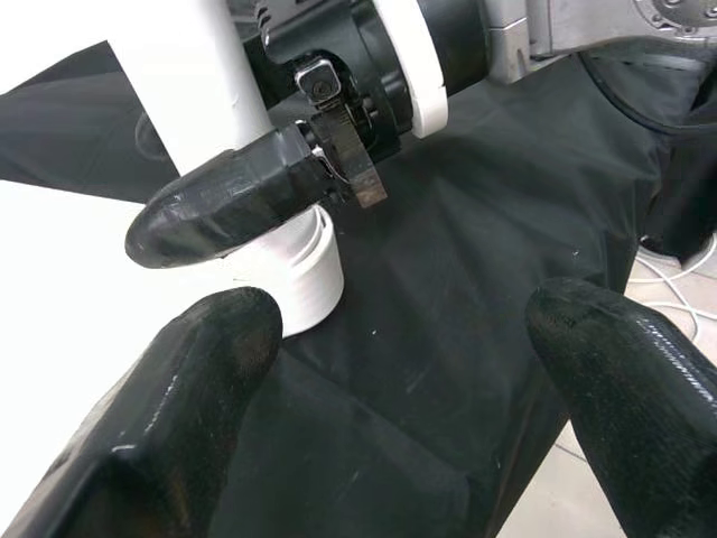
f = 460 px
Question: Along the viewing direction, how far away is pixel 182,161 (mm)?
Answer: 134 mm

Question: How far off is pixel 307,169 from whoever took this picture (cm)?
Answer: 12.2 cm

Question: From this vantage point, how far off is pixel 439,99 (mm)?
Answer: 132 mm

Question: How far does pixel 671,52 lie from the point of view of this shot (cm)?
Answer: 13.9 cm

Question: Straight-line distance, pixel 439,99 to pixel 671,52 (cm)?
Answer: 7.5 cm

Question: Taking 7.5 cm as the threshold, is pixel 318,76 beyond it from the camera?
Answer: yes

